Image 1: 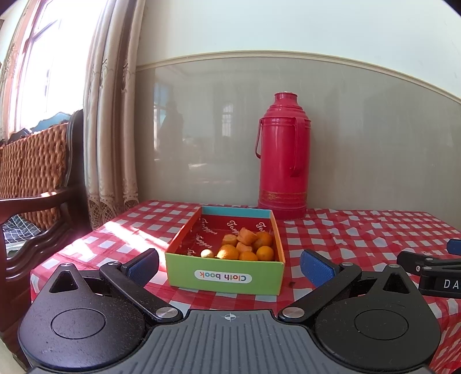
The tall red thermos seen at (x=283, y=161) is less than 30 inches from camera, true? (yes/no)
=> Yes
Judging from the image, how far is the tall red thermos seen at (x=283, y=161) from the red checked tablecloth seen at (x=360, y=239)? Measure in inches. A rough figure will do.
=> Estimated: 11 inches.
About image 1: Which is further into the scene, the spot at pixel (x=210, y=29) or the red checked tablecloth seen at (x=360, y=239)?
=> It would be the spot at pixel (x=210, y=29).
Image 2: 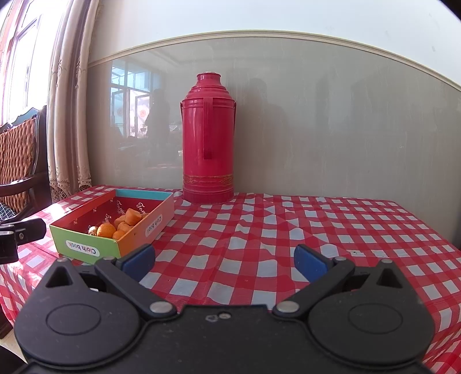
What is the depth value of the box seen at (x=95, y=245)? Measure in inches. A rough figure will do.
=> Looks like 10 inches.
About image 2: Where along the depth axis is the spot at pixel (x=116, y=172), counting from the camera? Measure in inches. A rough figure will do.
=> It's about 31 inches away.
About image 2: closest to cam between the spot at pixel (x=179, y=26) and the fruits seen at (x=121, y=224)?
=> The fruits seen at (x=121, y=224), I think.
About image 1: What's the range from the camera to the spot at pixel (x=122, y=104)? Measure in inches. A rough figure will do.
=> Somewhere near 26 inches.
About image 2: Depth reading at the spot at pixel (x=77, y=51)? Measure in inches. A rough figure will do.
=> It's roughly 23 inches from the lens.
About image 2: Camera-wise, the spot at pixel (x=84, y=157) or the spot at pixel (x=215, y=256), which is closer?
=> The spot at pixel (x=215, y=256), it seems.
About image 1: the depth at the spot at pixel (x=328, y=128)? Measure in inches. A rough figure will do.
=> Around 25 inches.
